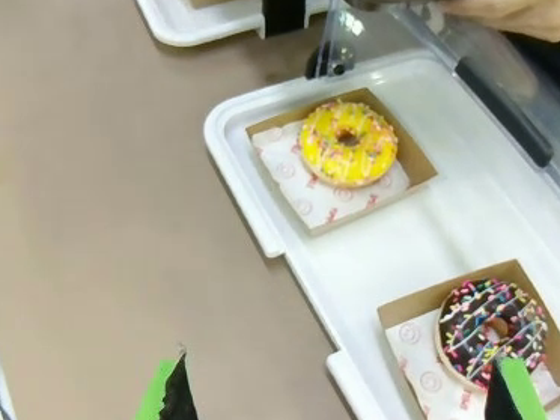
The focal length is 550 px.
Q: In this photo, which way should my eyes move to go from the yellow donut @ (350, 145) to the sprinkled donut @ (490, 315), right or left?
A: Right
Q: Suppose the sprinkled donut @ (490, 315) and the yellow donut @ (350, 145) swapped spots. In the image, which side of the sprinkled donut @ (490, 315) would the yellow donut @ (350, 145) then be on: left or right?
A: Right
